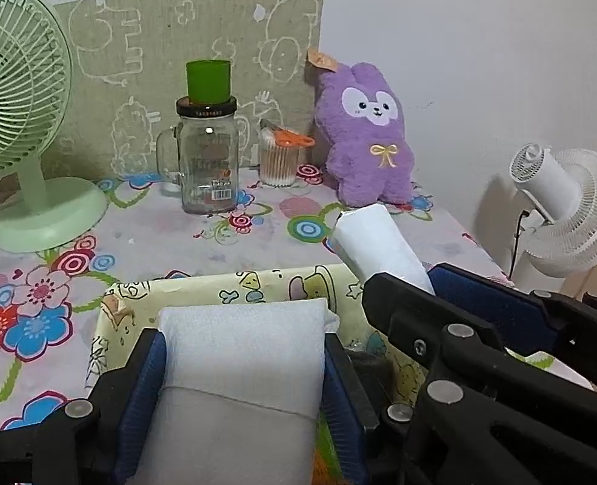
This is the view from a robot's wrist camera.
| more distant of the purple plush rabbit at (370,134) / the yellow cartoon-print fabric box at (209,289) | The purple plush rabbit |
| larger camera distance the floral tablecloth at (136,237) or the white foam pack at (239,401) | The floral tablecloth |
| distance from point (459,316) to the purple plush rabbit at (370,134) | 17.0 inches |
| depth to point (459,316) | 3.7 inches |
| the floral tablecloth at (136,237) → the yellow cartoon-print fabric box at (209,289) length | 9.3 inches |
